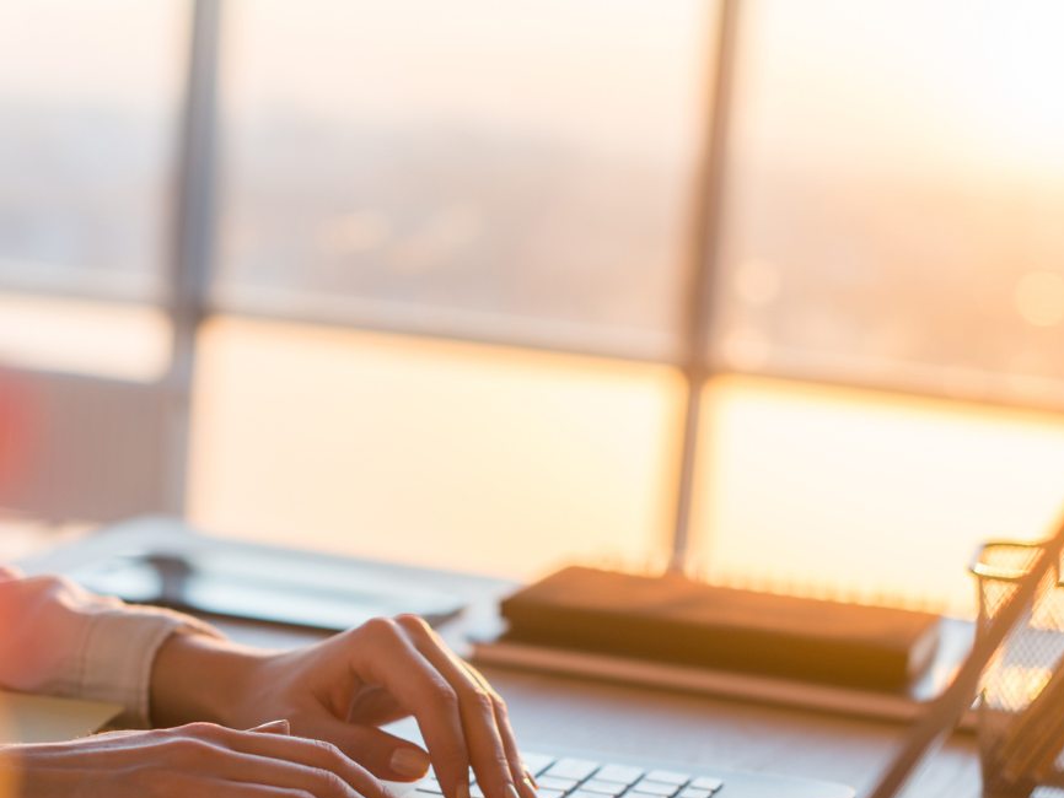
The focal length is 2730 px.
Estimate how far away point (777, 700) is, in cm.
133.6
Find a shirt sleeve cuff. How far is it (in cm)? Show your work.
Position in the image: (129, 656)
Opposite edges: (96, 699), (164, 610)
Size in pixels = √((164 - 96)² + (699 - 610)²) = 112 px
True size ≈ 5.0 cm
Distance = focal length × true size / size in pixels = 2730 × 5.0 / 112 = 121.9 cm
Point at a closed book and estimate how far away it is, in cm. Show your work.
Position in the image: (721, 626)
Opposite edges: (504, 604), (935, 648)
Size in pixels = √((935 - 504)² + (648 - 604)²) = 433 px
True size ≈ 21.7 cm
Distance = focal length × true size / size in pixels = 2730 × 21.7 / 433 = 136.8 cm
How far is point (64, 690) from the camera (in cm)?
122.9
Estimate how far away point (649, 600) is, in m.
1.398
